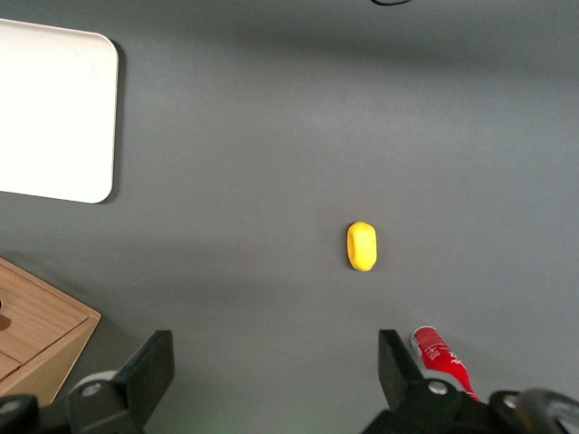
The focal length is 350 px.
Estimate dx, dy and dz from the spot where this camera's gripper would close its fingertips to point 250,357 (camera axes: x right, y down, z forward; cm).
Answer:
(-7.0, 20.4, 48.1)

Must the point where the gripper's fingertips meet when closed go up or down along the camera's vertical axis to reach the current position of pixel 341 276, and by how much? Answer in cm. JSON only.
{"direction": "down", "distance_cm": 5.0}

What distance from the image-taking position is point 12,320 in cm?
50.5

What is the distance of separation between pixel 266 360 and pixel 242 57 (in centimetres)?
52.3

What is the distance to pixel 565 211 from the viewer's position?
592mm

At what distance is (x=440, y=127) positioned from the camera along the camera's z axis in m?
0.567

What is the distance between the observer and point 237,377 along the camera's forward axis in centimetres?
64.3

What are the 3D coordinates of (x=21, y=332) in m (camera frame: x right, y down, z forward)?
(-0.390, 0.165, 0.495)

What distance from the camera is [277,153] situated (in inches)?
22.56

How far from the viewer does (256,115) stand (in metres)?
0.563

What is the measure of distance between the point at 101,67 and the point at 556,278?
84.9cm

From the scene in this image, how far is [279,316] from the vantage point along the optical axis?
0.622 m

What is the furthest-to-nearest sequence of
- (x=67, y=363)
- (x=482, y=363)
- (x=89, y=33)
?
(x=482, y=363), (x=67, y=363), (x=89, y=33)

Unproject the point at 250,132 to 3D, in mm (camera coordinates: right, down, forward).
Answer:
(-71, -138, 567)

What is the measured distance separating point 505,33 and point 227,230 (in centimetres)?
54.6

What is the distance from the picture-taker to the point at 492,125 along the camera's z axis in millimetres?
567

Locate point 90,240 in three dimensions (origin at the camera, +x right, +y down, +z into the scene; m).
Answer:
(-0.350, 0.039, 0.597)

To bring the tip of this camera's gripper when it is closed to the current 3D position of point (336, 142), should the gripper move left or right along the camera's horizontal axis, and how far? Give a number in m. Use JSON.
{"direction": "right", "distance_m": 0.079}

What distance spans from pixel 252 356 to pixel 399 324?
0.272 metres

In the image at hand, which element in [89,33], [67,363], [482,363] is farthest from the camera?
[482,363]

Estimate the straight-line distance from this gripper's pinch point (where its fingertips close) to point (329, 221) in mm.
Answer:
446

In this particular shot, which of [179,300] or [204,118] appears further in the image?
[179,300]

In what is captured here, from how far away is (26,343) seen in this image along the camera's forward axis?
0.485m

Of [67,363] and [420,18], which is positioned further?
[67,363]

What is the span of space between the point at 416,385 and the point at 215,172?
0.521 meters

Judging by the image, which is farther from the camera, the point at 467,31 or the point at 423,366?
the point at 423,366

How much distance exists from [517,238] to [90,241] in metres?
0.741
